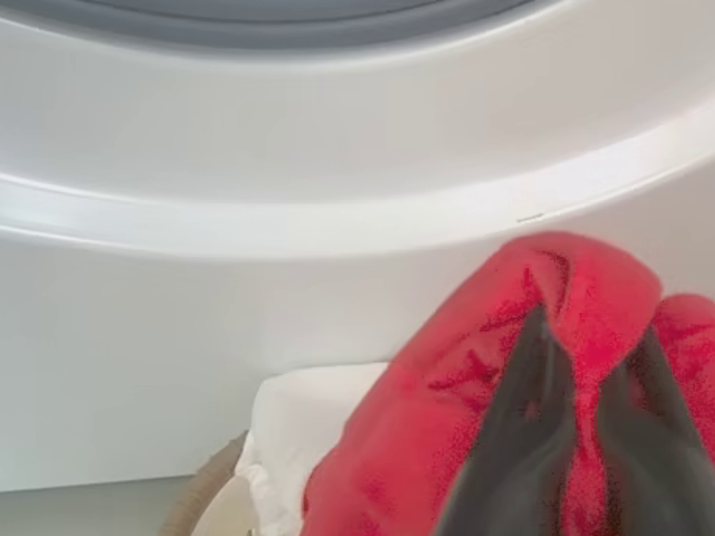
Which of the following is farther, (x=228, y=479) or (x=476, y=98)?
(x=228, y=479)

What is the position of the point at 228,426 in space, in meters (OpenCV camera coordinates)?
(-0.059, 0.077, 0.409)

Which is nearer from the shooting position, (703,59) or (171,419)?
(703,59)

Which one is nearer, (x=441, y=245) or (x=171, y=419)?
(x=441, y=245)

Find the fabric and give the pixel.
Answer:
(399, 460)

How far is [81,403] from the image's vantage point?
386 millimetres

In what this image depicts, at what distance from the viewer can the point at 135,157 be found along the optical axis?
0.275 metres

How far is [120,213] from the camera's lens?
0.952ft

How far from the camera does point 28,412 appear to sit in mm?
392

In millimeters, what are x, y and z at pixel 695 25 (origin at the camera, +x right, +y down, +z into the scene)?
(103, -75, 214)

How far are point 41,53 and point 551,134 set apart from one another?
0.155m

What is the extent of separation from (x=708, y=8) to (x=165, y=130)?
17.6 centimetres

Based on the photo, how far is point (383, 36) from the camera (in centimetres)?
23.0

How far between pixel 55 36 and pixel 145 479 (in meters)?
0.290

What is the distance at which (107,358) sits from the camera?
351 mm

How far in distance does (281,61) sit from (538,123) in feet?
0.279

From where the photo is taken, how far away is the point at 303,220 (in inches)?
11.43

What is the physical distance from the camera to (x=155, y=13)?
23.0 centimetres
